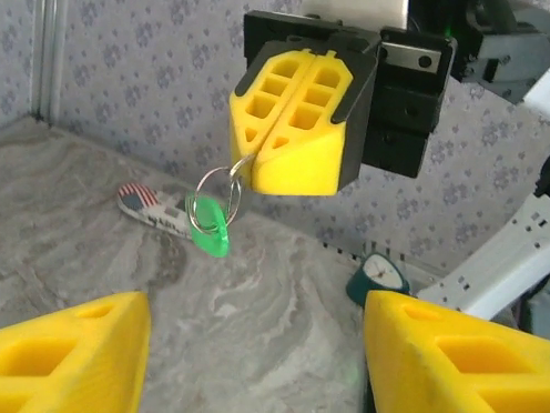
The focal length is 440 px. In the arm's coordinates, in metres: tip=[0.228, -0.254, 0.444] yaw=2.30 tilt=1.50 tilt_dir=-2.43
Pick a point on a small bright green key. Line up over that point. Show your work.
Small bright green key: at (212, 225)
Where the gripper would land: below the image
Offset right in the image ~ -0.010 m
Offset up in the image ~ 0.058 m
Image right, in the arm's axes = (cos(yaw), sin(yaw)) = (cos(2.30), sin(2.30)) = (-0.666, 0.746)
Image up, in the arm's axes = (-sin(yaw), cos(yaw)) = (-0.746, -0.666)
Move = offset right * image right + offset up * image up = -0.010 * (-0.666, 0.746) + 0.058 * (-0.746, -0.666) = (-0.037, -0.046) m
New position = tip + move = (0.228, -0.254) + (-0.037, -0.046) = (0.191, -0.300) m
Length of the move = sqrt((-0.037)**2 + (-0.046)**2) = 0.059 m
Lined up already (within 0.02 m)? 0.059 >= 0.02, so no
